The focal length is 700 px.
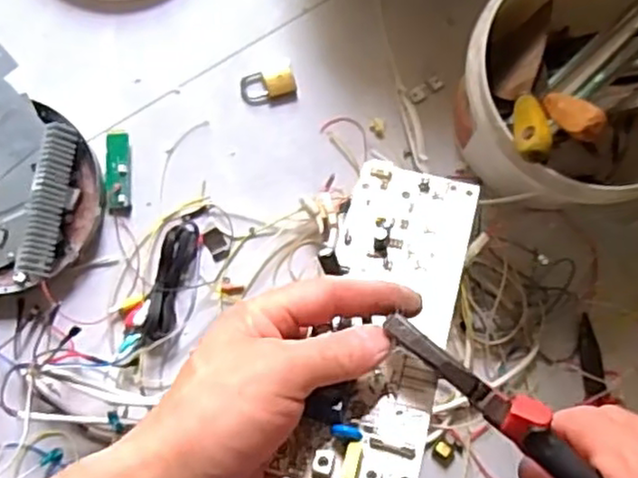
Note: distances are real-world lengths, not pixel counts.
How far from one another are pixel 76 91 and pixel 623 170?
1.955ft

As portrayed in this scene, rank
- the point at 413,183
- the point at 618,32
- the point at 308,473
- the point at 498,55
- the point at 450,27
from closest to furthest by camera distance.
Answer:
the point at 308,473
the point at 413,183
the point at 618,32
the point at 498,55
the point at 450,27

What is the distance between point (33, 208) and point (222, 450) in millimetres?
500

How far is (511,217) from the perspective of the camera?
0.741m

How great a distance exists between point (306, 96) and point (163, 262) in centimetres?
23.8

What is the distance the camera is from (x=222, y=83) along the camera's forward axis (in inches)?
29.99

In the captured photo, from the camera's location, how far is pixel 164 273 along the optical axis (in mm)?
721

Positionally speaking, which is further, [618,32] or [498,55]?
[498,55]

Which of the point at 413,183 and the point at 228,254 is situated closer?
the point at 413,183

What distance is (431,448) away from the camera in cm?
72.0

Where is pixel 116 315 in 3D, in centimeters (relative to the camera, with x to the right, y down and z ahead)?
(-20.9, 7.9, 72.0)

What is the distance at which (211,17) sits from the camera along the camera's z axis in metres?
0.775

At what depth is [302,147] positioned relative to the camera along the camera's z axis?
75.9 centimetres

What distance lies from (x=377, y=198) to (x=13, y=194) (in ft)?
1.545

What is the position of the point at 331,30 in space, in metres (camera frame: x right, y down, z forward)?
(0.014, -0.232, 0.775)

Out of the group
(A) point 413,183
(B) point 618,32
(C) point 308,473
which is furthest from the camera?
(B) point 618,32

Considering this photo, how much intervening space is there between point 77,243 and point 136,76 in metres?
0.191

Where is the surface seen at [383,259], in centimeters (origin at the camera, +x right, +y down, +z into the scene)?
(3.6, 1.2, 38.6)

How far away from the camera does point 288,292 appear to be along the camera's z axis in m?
0.331

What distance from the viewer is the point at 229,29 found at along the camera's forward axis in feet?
2.541

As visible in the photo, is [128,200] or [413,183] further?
[128,200]

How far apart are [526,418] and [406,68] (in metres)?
0.525

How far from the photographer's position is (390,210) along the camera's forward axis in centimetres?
40.4
